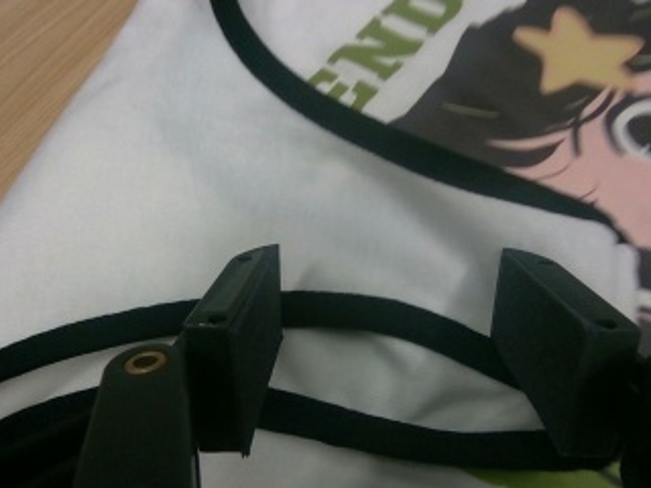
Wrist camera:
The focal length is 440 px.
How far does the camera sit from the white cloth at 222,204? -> About 12.7 centimetres from the camera.
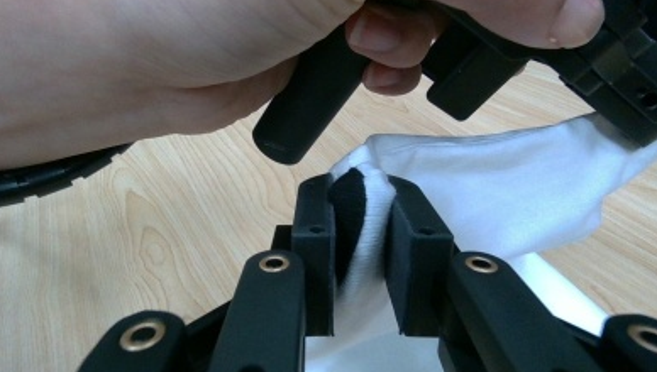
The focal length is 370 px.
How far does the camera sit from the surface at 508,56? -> About 8.2 centimetres from the camera.
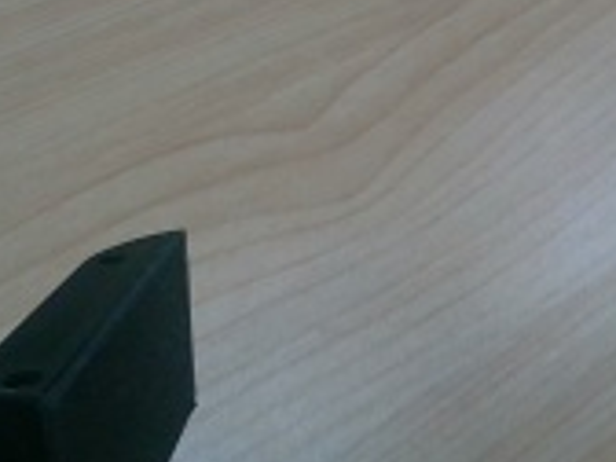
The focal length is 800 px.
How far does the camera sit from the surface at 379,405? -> About 14.6 centimetres from the camera.
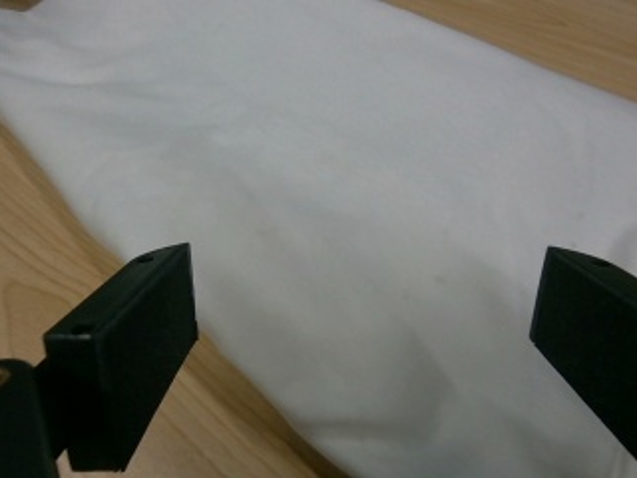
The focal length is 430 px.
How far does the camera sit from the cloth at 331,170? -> About 17.6 centimetres from the camera.
